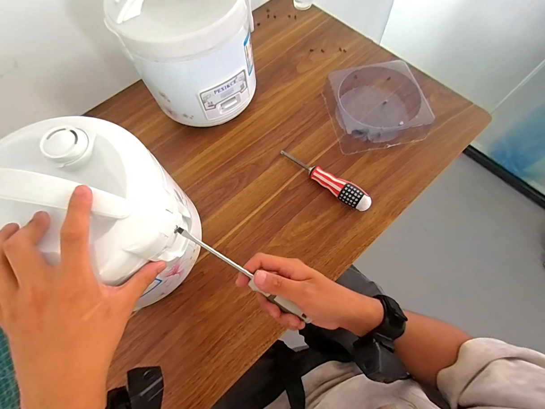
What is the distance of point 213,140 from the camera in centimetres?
52.0

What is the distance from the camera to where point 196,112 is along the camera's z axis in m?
0.470

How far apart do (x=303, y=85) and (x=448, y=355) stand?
541 mm

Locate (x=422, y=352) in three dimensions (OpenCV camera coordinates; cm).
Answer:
(19.6, 19.3, 33.8)

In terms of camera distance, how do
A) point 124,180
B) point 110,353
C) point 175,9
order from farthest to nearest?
point 175,9 → point 124,180 → point 110,353

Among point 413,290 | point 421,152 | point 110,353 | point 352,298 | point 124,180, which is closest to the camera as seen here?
point 110,353

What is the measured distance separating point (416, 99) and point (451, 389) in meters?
0.494

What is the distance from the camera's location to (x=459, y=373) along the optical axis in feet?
1.020

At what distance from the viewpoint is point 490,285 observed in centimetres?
118.4

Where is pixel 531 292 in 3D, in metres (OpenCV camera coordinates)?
(1.097, 0.371, 1.096)

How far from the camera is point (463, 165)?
1.273m

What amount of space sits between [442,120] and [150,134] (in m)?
0.585

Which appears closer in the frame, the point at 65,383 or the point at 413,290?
the point at 65,383

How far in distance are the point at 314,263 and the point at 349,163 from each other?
200 mm

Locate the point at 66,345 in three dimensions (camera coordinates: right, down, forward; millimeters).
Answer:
(-154, 105, 193)

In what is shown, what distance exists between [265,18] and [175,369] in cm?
79.0

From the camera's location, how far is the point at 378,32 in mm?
1227

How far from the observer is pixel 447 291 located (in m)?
1.313

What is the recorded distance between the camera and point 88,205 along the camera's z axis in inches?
8.73

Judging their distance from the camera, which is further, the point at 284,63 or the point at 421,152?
the point at 284,63

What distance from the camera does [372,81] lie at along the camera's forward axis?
56.3 centimetres

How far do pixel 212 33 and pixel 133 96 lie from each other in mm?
284

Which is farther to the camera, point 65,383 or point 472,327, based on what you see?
point 472,327
